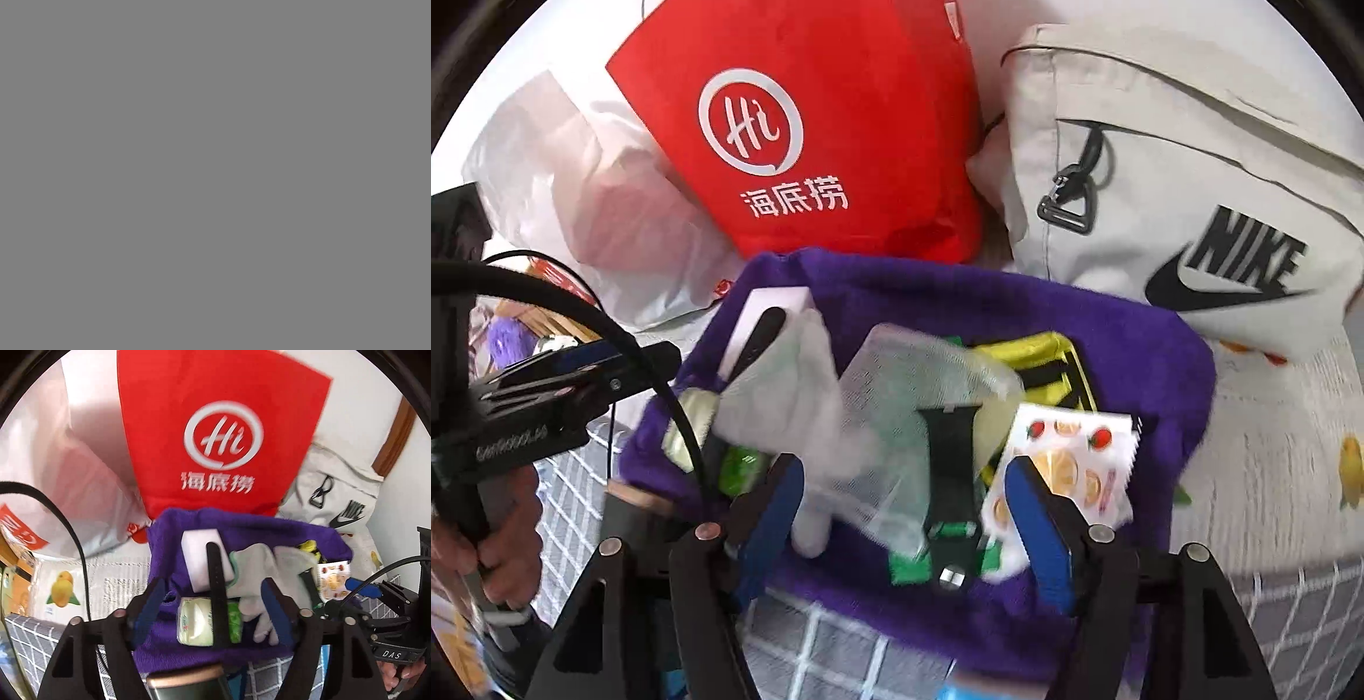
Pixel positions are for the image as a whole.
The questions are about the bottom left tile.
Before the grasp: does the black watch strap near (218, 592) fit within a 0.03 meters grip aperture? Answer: yes
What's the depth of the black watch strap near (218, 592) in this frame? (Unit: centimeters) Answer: 17.9 centimeters, roughly.
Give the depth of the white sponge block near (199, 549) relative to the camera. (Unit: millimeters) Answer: 210 millimeters.
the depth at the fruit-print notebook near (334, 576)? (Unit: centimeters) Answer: Its depth is about 20.9 centimeters.
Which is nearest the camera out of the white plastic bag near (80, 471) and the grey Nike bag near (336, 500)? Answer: The white plastic bag, I think.
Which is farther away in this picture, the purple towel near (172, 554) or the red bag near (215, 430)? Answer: The purple towel is more distant.
